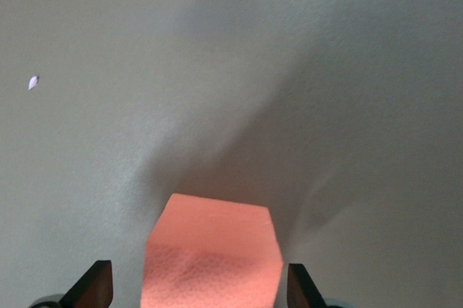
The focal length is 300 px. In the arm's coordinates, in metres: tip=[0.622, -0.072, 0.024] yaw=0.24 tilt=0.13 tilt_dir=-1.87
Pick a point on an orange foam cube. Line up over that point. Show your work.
Orange foam cube: at (210, 279)
Where the gripper would land: (200, 278)
Gap right in the picture ≈ 0.010 m
Gap up in the picture ≈ 0.019 m
Picture right, in the arm's axes = (cos(yaw), sin(yaw)) = (cos(0.24), sin(0.24)) = (0.971, 0.238)
Picture up, in the arm's axes = (-sin(yaw), cos(yaw)) = (-0.238, 0.971)
Move = gap right × picture right + gap up × picture up = 0.010 × (0.971, 0.238) + 0.019 × (-0.238, 0.971) = (0.005, 0.021) m
Goal = tip + move = (0.622, -0.072) + (0.005, 0.021) = (0.627, -0.051) m
Distance to move = √(0.005² + 0.021²) = 0.022 m
Lined up already (within 0.02 m)? 0.022 ≥ 0.02, so no
